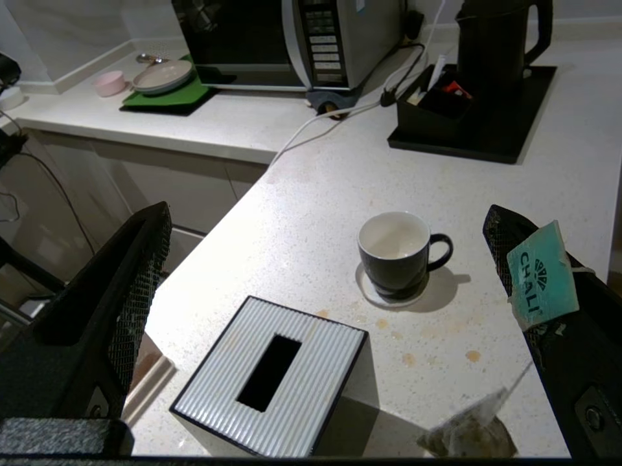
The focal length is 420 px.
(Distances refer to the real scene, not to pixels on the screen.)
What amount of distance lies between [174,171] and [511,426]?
106.7 cm

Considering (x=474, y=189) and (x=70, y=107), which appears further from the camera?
(x=70, y=107)

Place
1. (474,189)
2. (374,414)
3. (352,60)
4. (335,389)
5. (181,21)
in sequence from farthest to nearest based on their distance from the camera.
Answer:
(181,21) → (352,60) → (474,189) → (374,414) → (335,389)

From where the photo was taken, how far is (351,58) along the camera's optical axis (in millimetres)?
947

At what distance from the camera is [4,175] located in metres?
1.418

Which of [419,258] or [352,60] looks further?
[352,60]

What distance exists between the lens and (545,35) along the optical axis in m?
0.833

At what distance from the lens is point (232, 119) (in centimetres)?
108.6

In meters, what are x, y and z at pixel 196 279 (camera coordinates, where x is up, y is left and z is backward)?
(-0.076, 0.186, -0.674)

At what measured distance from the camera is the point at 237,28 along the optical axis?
40.59 inches

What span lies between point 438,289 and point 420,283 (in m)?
0.032

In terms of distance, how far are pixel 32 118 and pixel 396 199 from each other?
137.4 centimetres

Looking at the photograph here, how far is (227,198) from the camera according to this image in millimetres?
1180

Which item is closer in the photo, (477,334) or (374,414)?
(374,414)

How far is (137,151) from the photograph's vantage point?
1.254m

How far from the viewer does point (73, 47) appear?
1563mm

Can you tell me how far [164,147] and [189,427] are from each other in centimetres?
92.7

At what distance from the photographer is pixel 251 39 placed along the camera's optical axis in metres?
1.033

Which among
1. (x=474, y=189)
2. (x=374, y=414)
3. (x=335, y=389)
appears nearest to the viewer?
(x=335, y=389)

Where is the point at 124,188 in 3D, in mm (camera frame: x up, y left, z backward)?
(161, 669, -1476)

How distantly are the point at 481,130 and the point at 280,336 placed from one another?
0.622 m

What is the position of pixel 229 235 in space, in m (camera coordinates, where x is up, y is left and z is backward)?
(-0.005, 0.146, -0.739)

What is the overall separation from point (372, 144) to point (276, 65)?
0.361 m
